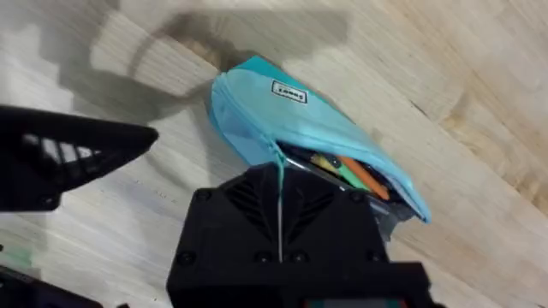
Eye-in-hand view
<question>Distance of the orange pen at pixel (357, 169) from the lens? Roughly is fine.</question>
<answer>11 inches.</answer>
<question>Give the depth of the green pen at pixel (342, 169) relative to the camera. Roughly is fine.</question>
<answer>11 inches.</answer>
